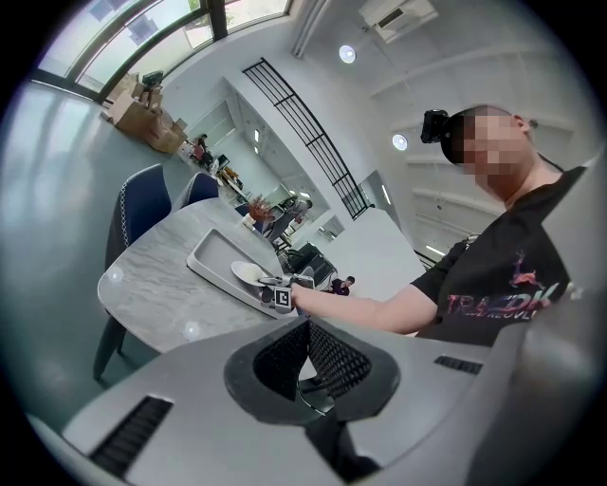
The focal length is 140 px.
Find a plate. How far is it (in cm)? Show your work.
Position in the image: (249, 272)
Edges: (230, 266), (262, 277)
Size in pixels = √((262 − 230)² + (277 − 266)²) = 34 px
True size ≈ 12.0 cm
Depth = focal length × true size ÷ size in pixels = 140 × 12.0 ÷ 34 = 49.4 cm
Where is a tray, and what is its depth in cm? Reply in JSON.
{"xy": [211, 258], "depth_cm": 41.8}
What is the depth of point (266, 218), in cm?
104.9
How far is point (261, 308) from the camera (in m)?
0.45
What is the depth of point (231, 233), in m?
0.72
